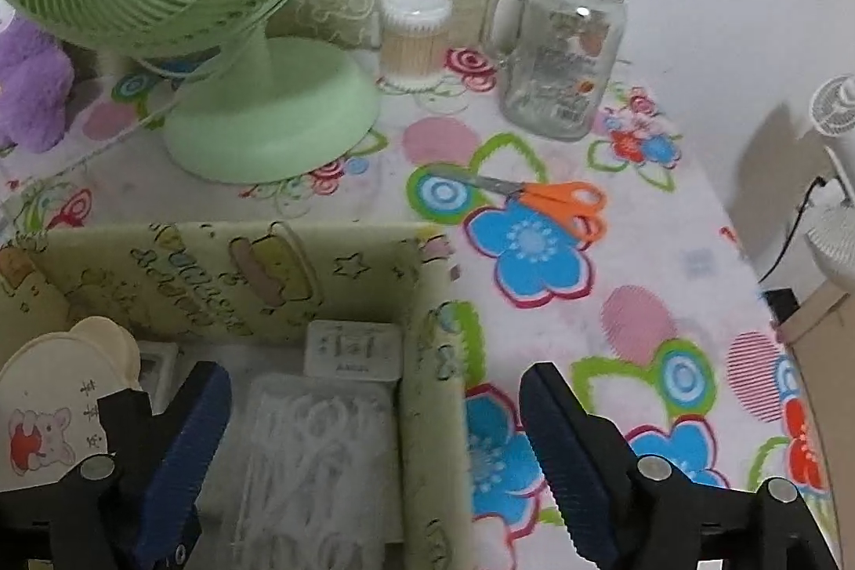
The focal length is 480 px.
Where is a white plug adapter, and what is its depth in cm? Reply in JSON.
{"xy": [355, 351], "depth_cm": 19.6}
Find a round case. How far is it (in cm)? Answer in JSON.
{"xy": [41, 422], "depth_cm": 12.0}
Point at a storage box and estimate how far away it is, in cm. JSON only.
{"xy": [222, 273], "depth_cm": 19.2}
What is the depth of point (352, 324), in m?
0.203
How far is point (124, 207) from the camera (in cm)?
31.6
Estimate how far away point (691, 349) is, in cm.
24.4
